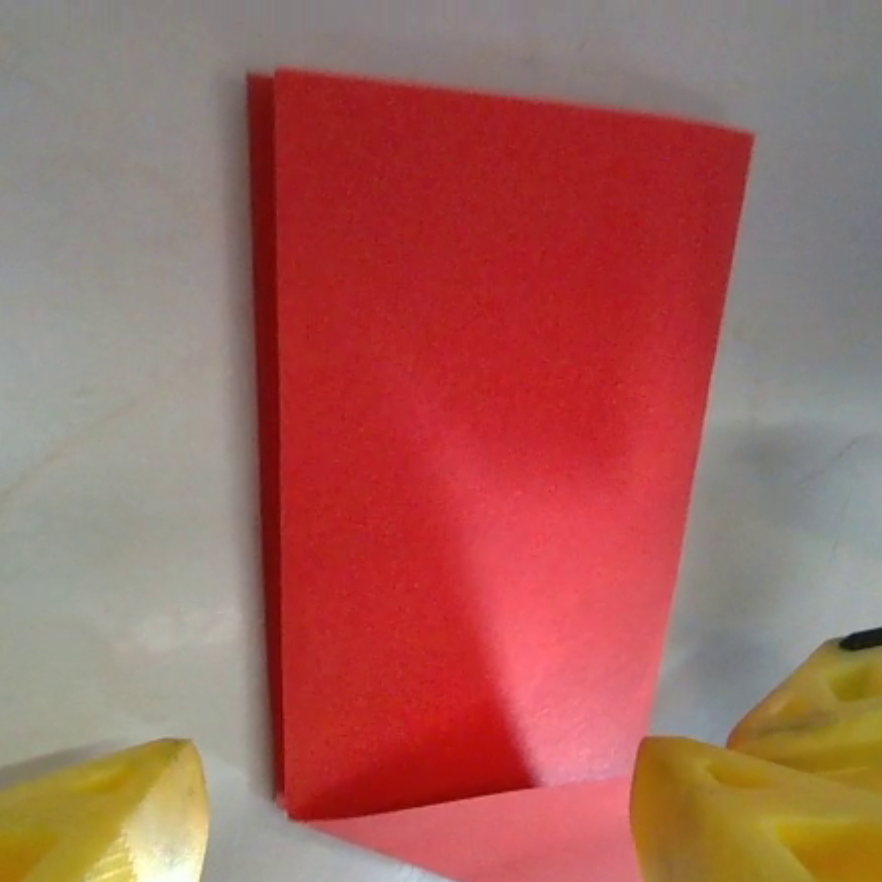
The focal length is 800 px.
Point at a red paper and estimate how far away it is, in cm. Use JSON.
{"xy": [491, 273], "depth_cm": 11.5}
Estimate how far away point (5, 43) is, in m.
0.072
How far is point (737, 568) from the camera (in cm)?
20.1
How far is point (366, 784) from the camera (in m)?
0.130
